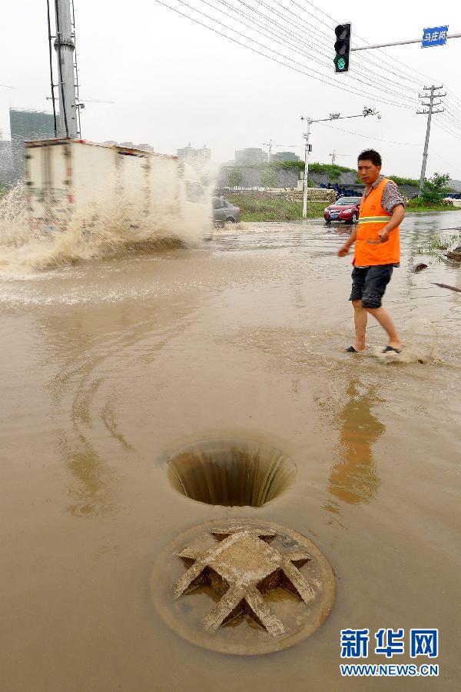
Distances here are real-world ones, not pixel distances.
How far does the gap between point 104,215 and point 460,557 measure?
431 inches

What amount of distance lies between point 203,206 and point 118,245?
14.3 ft

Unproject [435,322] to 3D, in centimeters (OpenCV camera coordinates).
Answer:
(260, -30, 603)

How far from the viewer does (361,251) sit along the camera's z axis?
4660mm

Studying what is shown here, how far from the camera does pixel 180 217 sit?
13.7m

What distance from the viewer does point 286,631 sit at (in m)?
1.78

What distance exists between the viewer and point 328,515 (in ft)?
8.00

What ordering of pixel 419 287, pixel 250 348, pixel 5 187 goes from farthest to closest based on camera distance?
pixel 5 187
pixel 419 287
pixel 250 348

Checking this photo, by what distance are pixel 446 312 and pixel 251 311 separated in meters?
2.70

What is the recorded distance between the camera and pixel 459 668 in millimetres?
1663

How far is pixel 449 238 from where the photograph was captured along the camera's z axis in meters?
17.5

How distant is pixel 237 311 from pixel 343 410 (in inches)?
126

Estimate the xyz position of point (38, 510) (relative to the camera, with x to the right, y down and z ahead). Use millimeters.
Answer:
(-992, 850, 2445)

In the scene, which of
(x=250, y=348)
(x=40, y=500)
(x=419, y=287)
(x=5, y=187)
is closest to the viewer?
(x=40, y=500)

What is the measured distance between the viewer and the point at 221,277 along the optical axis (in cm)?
923

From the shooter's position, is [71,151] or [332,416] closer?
[332,416]

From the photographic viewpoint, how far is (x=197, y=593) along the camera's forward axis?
1952 millimetres

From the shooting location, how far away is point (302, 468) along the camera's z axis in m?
2.86

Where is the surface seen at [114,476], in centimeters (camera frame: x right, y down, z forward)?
(-67, 75, 275)

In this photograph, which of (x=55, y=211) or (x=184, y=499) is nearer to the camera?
(x=184, y=499)

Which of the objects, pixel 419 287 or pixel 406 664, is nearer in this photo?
pixel 406 664

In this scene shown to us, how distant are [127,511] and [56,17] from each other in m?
16.8

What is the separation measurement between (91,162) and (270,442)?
9.93 m
